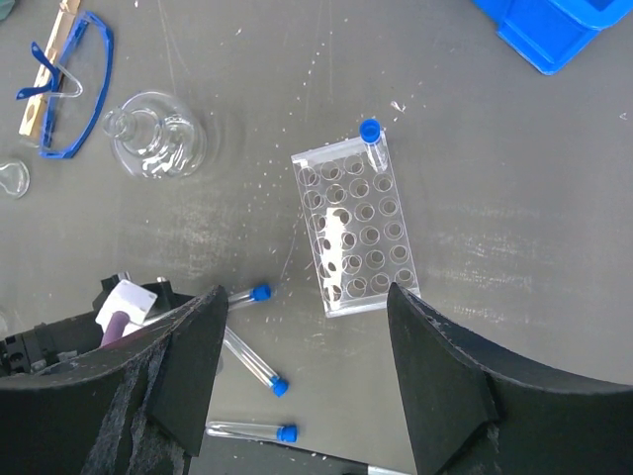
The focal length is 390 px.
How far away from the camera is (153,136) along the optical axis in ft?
1.007

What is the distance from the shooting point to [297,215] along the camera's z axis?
345 mm

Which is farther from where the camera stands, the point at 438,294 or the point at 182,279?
the point at 182,279

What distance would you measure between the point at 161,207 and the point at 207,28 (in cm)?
17.3

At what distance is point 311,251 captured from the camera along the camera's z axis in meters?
0.344

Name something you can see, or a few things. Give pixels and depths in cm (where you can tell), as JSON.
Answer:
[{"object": "blue ring", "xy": [84, 84]}, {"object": "thin wooden stick", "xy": [33, 115], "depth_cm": 39.8}, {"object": "clear rectangular tube rack", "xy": [351, 233]}, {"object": "blue bin", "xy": [569, 30], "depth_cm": 24.2}, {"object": "clear glass flask", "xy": [153, 141]}]

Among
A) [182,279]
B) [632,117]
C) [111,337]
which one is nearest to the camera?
[111,337]

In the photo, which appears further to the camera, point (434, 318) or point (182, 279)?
point (182, 279)

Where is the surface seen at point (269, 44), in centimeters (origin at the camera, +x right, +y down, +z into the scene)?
(-4.2, -17.7, 34.6)

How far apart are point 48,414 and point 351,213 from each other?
29.4cm

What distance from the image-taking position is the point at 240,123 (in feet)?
1.162

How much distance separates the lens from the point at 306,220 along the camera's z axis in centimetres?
34.4

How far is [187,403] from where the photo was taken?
0.333 feet

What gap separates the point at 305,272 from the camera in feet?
1.134

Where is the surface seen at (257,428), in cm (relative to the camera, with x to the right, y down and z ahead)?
(-5.5, 17.6, 36.0)

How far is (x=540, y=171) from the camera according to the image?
0.301 meters

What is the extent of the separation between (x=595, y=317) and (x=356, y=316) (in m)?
0.186

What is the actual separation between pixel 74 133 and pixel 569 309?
484mm
